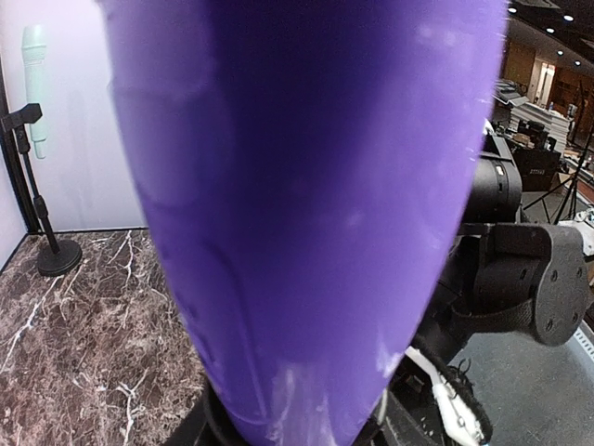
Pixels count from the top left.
### Could you check if point (501, 298) is closer to the camera than 400 millimetres?
Options: Yes | No
Yes

### How far away from the viewer does point (537, 332) sit?
Options: 129 millimetres | 247 millimetres
129 millimetres

### what depth is point (451, 306) at
Options: 396 millimetres | 200 millimetres
200 millimetres

### How far apart are point (127, 321) and point (501, 298) in real space, point to point?
Options: 296 millimetres | 499 millimetres
499 millimetres

### Please report the distance between the lens and point (20, 333).
Options: 813 millimetres | 88 millimetres | 387 millimetres | 184 millimetres
387 millimetres

### Under 1000 millimetres from the camera, point (127, 321)?
Options: No | Yes
Yes

### I'd like the distance from the camera to point (474, 243).
Options: 119 millimetres | 206 millimetres
206 millimetres

### What distance separates point (517, 203) from the camera?
Options: 207 millimetres | 116 millimetres
207 millimetres

